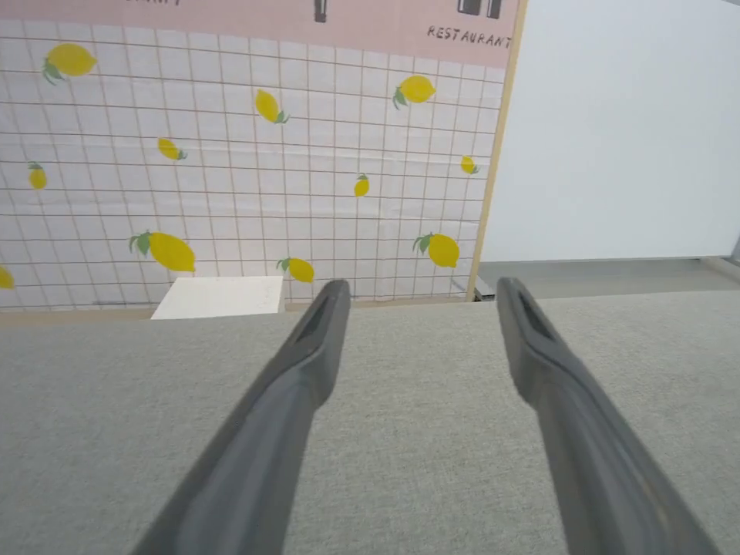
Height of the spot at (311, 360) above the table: 14.9 cm
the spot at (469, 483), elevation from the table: 0.0 cm
